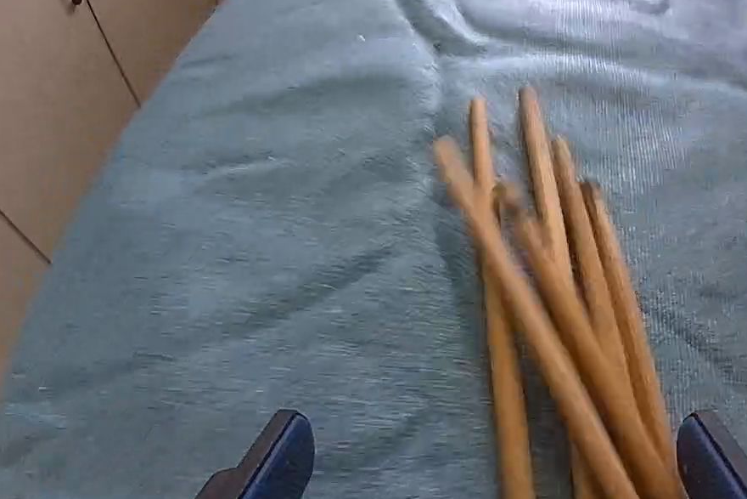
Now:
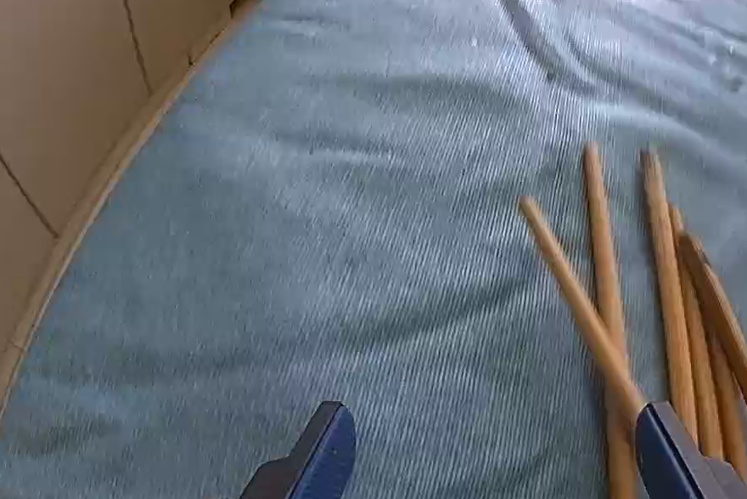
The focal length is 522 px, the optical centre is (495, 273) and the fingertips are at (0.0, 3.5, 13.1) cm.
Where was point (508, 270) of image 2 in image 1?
[379, 240]
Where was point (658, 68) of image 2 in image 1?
[563, 11]
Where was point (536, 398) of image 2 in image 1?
[406, 358]
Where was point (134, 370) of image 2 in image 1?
[73, 381]
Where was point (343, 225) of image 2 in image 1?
[228, 230]
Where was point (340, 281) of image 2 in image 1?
[224, 279]
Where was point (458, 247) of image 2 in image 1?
[331, 228]
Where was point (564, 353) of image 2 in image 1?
[441, 308]
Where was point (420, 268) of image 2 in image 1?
[294, 254]
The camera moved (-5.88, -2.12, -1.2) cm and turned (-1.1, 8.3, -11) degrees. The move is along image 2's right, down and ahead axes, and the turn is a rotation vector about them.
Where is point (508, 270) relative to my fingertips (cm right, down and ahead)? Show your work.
Match in image 1: (379, 240)
Lens distortion: small
Corrected for the turn = (379, 240) rotated by (1.1, -8.3, 11) degrees = (307, 198)
Parallax in x = 307 - 508 = -201 px
Pixels from centre = 307 - 495 = -188 px
Depth = (focal length × move right - pixels from centre × move ahead) / parallax = (522 × (-5.88) - (-188) × (-1.2)) / (-201) = (-3069.36 - 225.6) / (-201) = -3294.96 / (-201) = 16.4 cm
Right of the camera = (x - centre x) × depth / focal length = (508 - 495) × 16.4 / 522 = 0.4 cm
Down from the camera = (y - centre y) × depth / focal length = (270 - 273) × 16.4 / 522 = -0.1 cm
Offset = (right, down, depth) - fingertips = (0.4, -0.1, 16.4) - (0.0, 3.5, 13.1) = (0.4, -3.6, 3.3) cm
Between the fingers? no
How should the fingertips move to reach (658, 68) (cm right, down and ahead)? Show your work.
Match in image 1: (563, 11)
Lens distortion: significant, but it mostly cancels in the depth
Corrected for the turn = (563, 11) rotated by (1.1, -8.3, 11) degrees = (537, 13)
Parallax in x = 537 - 658 = -121 px
Pixels from centre = 537 - 495 = 42 px
Depth = (focal length × move right - pixels from centre × move ahead) / parallax = (522 × (-5.88) - 42 × (-1.2)) / (-121) = (-3069.36 - (-50.4)) / (-121) = -3018.96 / (-121) = 25.0 cm
Right of the camera ≈ 8.6 cm
Down from the camera ≈ -10.8 cm
Offset = (right, down, depth) - fingertips = (8.6, -10.8, 25.0) - (0.0, 3.5, 13.1) = (8.6, -14.3, 11.9) cm
Between the fingers? no
